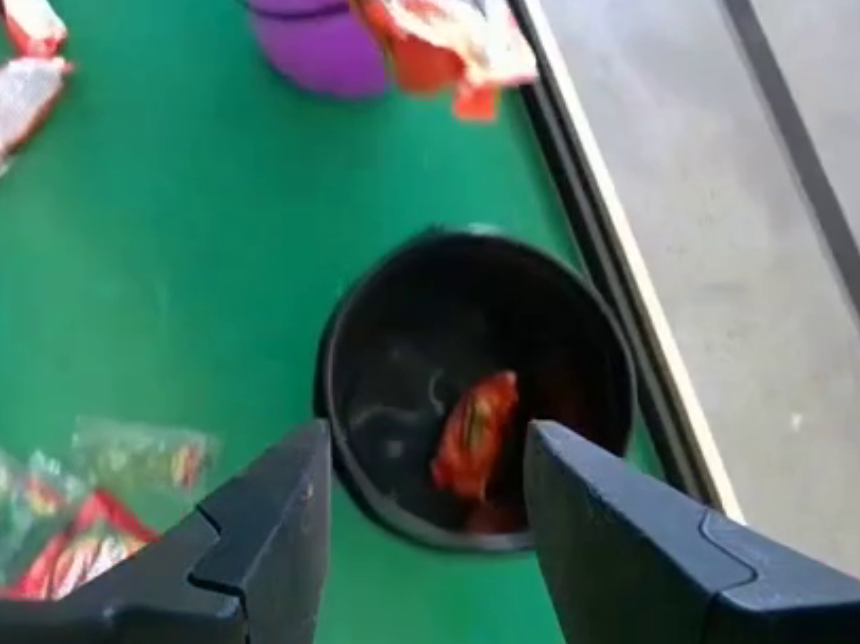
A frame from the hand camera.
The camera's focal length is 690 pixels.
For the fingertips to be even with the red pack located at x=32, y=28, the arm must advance 371 mm.
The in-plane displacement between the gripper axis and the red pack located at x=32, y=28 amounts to 228 mm to the left and 88 mm up.
